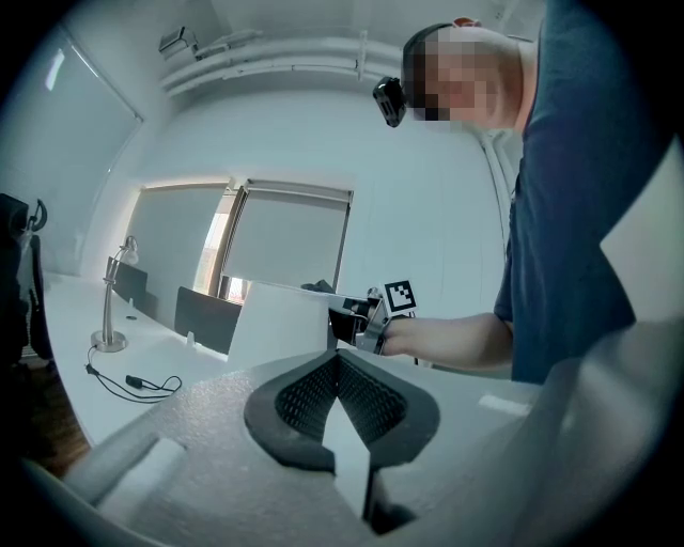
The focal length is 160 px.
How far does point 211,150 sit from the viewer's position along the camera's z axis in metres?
0.837

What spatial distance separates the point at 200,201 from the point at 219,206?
19.7 cm

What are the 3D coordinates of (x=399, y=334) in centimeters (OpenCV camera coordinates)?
(10.2, 11.2, 26.4)

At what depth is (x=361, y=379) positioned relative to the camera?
8.0 centimetres

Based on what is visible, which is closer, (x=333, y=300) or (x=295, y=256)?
(x=333, y=300)

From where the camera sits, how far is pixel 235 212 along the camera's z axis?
973 mm

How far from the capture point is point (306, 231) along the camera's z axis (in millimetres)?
942

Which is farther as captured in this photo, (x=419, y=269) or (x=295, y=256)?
(x=295, y=256)

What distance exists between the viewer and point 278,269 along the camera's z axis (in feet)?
2.994

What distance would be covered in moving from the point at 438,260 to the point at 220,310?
1099 mm

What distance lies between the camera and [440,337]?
241 mm

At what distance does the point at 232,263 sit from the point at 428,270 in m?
1.155

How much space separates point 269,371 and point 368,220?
803mm

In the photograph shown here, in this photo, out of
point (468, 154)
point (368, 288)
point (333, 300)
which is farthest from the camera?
point (468, 154)

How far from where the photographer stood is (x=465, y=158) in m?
0.946

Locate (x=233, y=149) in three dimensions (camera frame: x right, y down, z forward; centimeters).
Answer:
(-75.0, -85.7, 83.8)

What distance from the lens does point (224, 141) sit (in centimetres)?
85.2

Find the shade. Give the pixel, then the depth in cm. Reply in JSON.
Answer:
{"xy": [286, 240], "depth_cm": 93.5}
